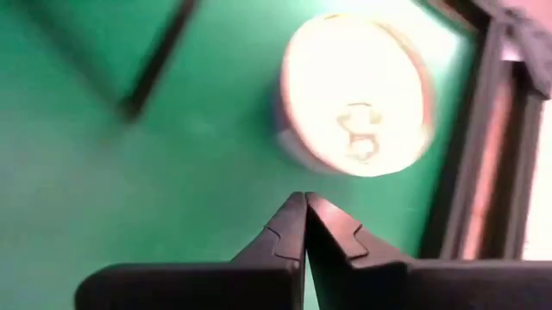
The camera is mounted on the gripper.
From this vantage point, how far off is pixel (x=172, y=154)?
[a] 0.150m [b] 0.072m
a
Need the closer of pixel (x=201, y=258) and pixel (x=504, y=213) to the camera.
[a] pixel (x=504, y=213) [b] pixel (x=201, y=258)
b
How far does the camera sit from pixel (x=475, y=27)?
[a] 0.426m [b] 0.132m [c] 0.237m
c
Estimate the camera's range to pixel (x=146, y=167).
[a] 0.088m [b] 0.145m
b
